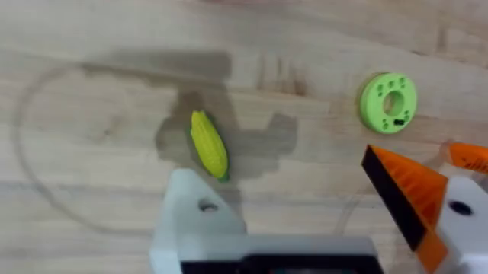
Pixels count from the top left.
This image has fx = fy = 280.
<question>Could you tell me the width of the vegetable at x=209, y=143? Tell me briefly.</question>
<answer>About 36 millimeters, judging by the image.</answer>
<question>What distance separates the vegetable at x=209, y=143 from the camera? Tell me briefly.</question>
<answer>That's 333 millimeters.</answer>
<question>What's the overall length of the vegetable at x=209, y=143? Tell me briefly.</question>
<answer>Estimated 98 millimeters.</answer>
